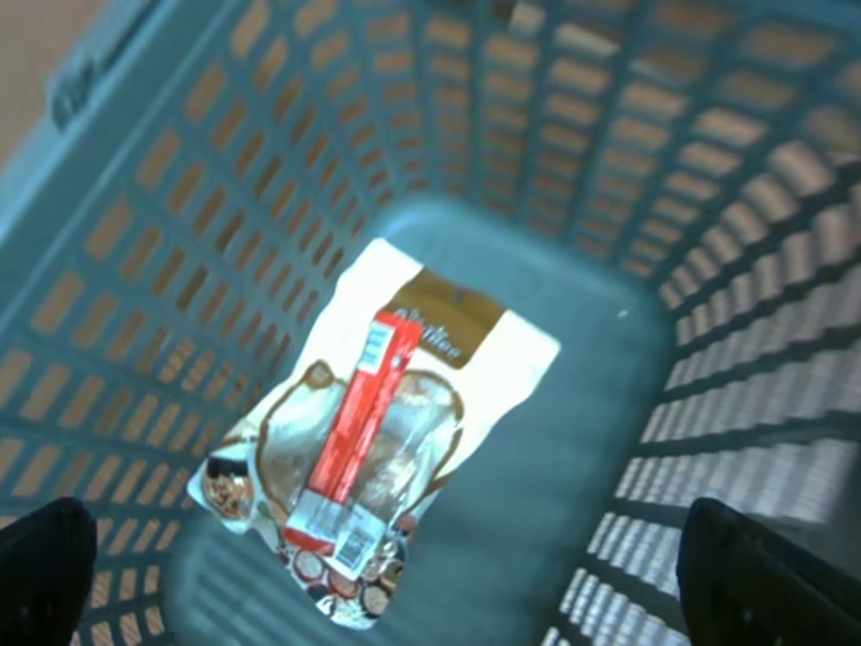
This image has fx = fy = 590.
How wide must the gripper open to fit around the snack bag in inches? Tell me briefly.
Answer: 5.0 inches
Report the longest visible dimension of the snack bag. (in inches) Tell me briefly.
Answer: I make the snack bag about 8.4 inches.
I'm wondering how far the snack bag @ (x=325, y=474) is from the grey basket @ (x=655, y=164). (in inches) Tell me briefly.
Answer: ~10.0 inches
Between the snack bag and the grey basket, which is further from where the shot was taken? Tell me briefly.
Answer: The snack bag, by depth.
